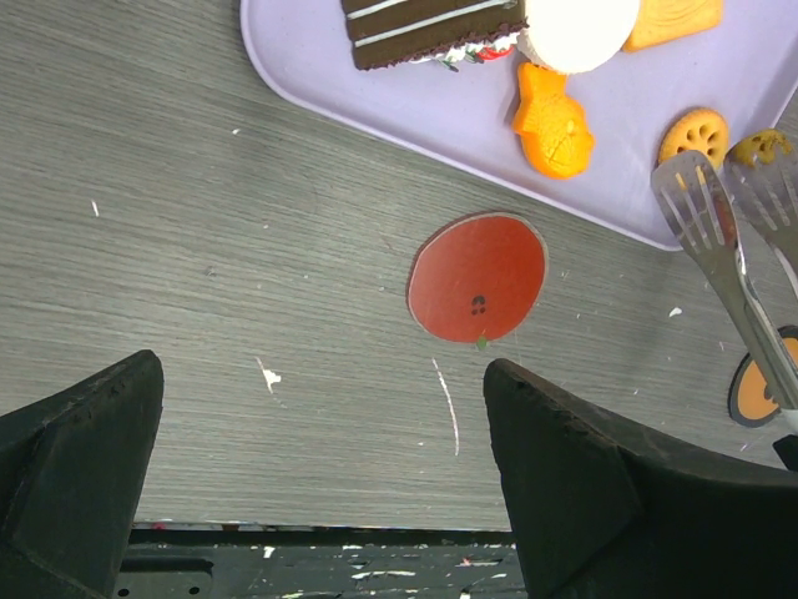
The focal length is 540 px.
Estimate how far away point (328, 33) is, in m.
0.231
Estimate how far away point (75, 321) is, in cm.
24.8
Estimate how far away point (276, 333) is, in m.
0.282
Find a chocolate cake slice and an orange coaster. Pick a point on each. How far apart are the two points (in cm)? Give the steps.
Chocolate cake slice: pixel (400, 30), depth ≈ 22.3 cm
Orange coaster: pixel (478, 275), depth ≈ 30.4 cm
Offset across the image ≈ 11.2 cm
Depth offset = 30.4 - 22.3 = 8.1 cm
Straight-line distance = √(offset across the image² + depth offset²) = √(11.2² + 8.1²) = 13.8 cm
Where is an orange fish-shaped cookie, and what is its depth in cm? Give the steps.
Pixel: (551, 130)
Edges: (525, 63), (573, 177)
Size in pixels = √((573 - 525)² + (177 - 63)²) = 124 px
Physical size ≈ 6.2 cm
Depth = focal length · physical size / size in pixels = 540 · 6.2 / 124 = 27.0 cm
